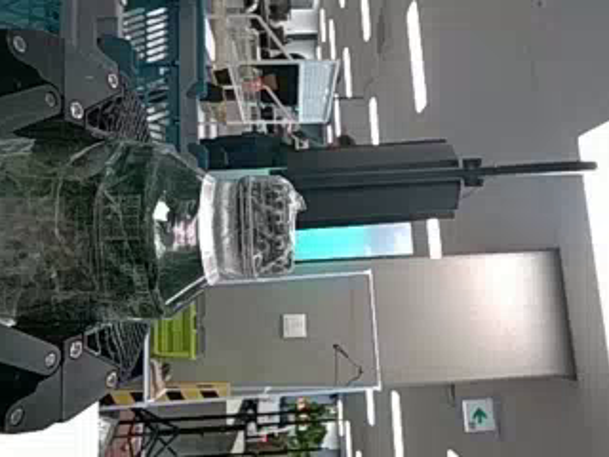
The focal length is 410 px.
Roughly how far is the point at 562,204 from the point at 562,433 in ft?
4.250

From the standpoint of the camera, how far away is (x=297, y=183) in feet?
5.266

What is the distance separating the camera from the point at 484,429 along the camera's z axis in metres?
3.031

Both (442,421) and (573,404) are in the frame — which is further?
(442,421)

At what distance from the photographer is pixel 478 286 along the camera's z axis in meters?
2.316

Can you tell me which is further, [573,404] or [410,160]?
[573,404]

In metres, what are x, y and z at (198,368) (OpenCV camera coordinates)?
(-0.572, 0.756, 2.227)

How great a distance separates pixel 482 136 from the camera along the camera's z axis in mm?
3219

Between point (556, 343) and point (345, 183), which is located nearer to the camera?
point (345, 183)

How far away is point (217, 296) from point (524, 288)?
1718mm

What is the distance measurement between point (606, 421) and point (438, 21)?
356.5 cm

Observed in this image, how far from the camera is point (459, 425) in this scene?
329.0 centimetres

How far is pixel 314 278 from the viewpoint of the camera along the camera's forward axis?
232.4 cm

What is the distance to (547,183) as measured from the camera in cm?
245.8

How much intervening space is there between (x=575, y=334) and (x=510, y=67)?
1.761 meters

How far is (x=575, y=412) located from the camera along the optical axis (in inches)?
88.16

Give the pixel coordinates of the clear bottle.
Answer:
(58, 223)

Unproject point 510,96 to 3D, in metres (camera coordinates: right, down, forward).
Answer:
(1.405, -0.902, 2.806)
